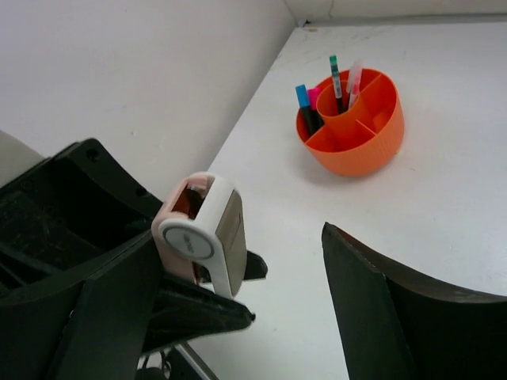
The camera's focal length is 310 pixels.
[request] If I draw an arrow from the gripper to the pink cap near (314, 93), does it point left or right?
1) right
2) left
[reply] 1
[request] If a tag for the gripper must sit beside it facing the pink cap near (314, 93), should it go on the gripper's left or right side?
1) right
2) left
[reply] 1
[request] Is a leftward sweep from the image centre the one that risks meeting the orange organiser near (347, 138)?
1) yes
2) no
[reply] 2
